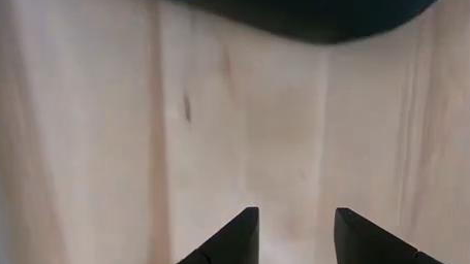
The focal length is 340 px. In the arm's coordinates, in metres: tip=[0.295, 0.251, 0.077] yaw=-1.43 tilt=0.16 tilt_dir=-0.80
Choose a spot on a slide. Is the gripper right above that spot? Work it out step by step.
Slide: pixel (291, 3)
Going straight down, the gripper lands at: (268, 158)
Gap right in the image ≈ 0.003 m
Gap up in the image ≈ 0.075 m
Image right, in the arm's axes = (cos(yaw), sin(yaw)) = (cos(-1.43), sin(-1.43)) = (0.140, -0.990)
Image up, in the arm's axes = (-sin(yaw), cos(yaw)) = (0.990, 0.140)
Move = gap right * image right + gap up * image up = 0.003 * (0.140, -0.990) + 0.075 * (0.990, 0.140) = (0.075, 0.008) m
New position = tip + move = (0.295, 0.251) + (0.075, 0.008) = (0.370, 0.259) m
Length of the move = sqrt(0.075^2 + 0.008^2) = 0.075 m
Lined up (within 0.02 m)? 0.075 >= 0.02, so no
